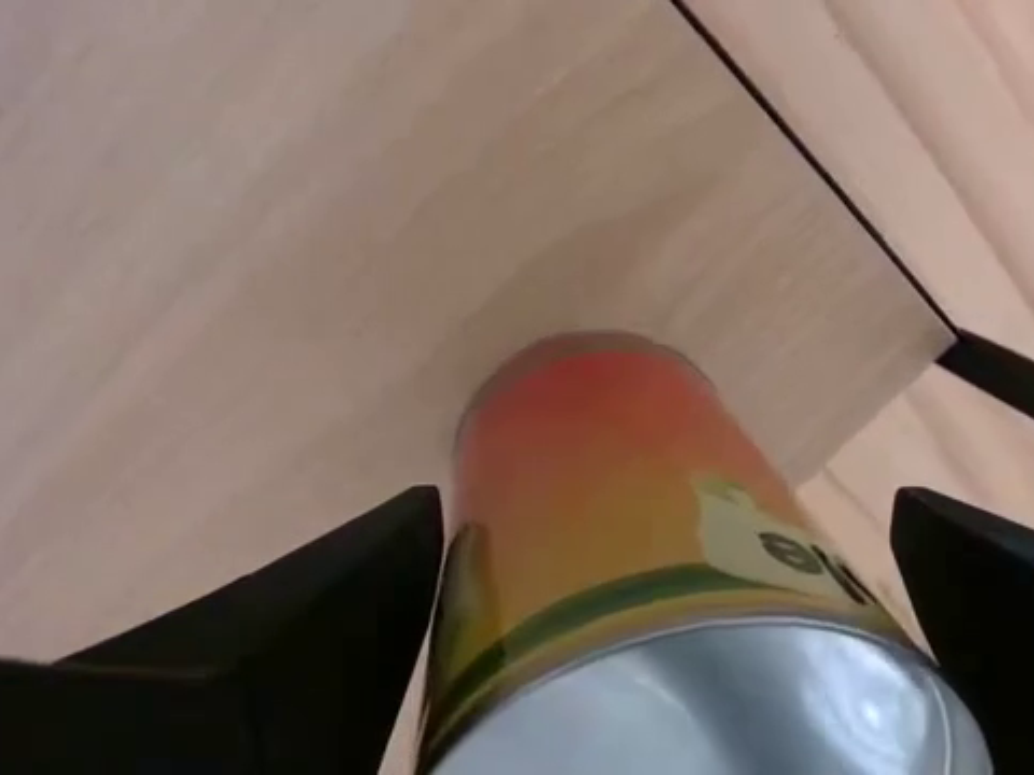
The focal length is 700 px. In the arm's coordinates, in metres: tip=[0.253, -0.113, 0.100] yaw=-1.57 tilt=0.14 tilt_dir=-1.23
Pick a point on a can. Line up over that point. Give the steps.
Can: at (668, 638)
Spot straight below the gripper: (682, 512)
Gap right in the picture ≈ -0.011 m
Gap up in the picture ≈ 0.009 m (measured in the arm's xy plane; from this camera angle, the point appears below the landing spot)
Picture right, in the arm's axes = (cos(yaw), sin(yaw)) = (cos(-1.57), sin(-1.57)) = (0.001, -1.000)
Picture up, in the arm's axes = (-sin(yaw), cos(yaw)) = (1.000, 0.001)
Move = gap right × picture right + gap up × picture up = -0.011 × (0.001, -1.000) + 0.009 × (1.000, 0.001) = (0.009, 0.011) m
Target = tip + move = (0.253, -0.113) + (0.009, 0.011) = (0.262, -0.102) m
Distance to move = √(0.009² + 0.011²) = 0.014 m
Lined up before moving (within 0.02 m)? 0.014 < 0.02, so yes
